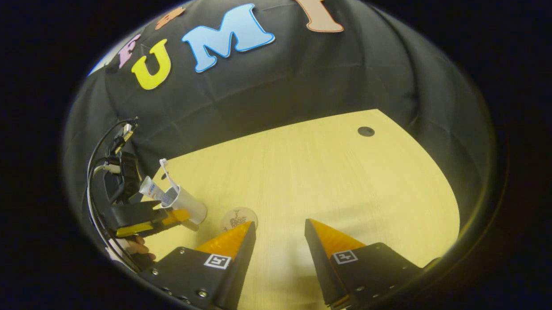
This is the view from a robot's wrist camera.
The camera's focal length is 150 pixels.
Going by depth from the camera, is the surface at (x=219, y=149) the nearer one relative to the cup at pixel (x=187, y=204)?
nope

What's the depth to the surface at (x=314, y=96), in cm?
roughly 50.1 cm

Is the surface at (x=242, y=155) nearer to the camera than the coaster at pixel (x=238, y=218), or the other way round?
the coaster at pixel (x=238, y=218)

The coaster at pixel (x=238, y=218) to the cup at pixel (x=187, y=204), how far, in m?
roughly 0.125 m

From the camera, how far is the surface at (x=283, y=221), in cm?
roughly 25.8 cm

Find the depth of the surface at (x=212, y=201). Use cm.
roughly 35.2 cm

